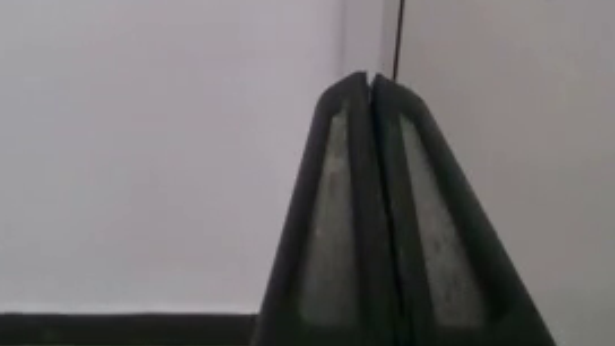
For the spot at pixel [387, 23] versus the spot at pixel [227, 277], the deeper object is the spot at pixel [227, 277].
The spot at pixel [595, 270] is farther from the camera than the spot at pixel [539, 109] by 0.092m.
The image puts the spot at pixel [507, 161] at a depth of 0.382m.
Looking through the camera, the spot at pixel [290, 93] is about 0.608m away.
